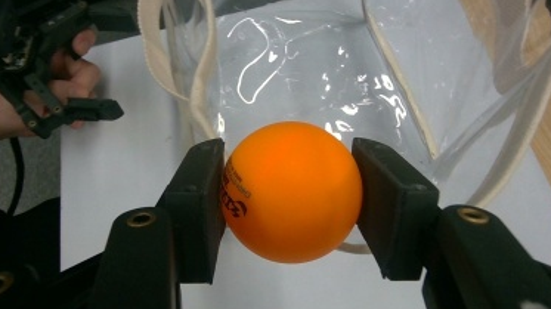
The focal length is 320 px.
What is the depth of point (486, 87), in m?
0.334
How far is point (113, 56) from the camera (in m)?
0.405
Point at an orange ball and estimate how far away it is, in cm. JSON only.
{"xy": [290, 189], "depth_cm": 8.6}
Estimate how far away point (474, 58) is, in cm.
34.3
